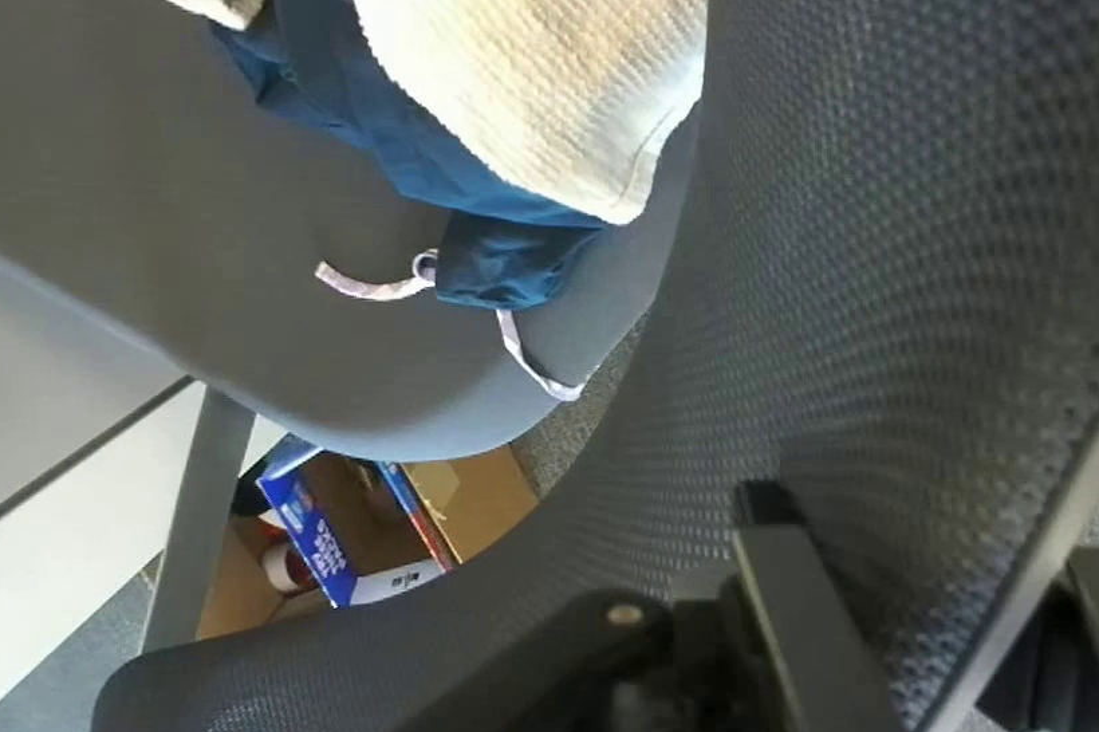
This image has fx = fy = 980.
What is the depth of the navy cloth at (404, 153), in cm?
46.0
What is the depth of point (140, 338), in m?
0.625
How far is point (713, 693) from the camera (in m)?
0.118
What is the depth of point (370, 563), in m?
1.354
